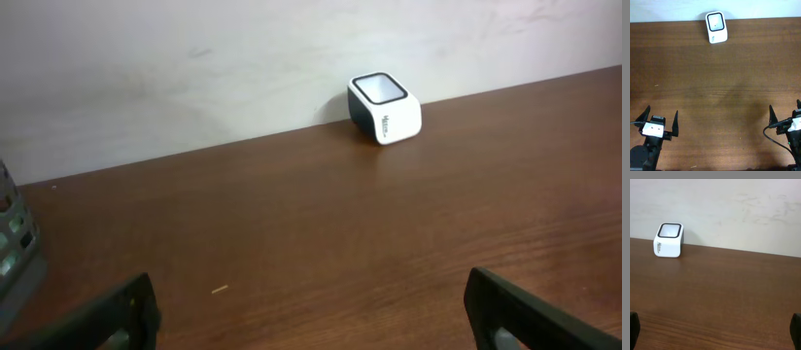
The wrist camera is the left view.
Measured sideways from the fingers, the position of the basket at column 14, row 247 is 0.307 m to the left.
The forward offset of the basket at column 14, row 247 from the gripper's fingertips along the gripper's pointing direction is 0.186 m.
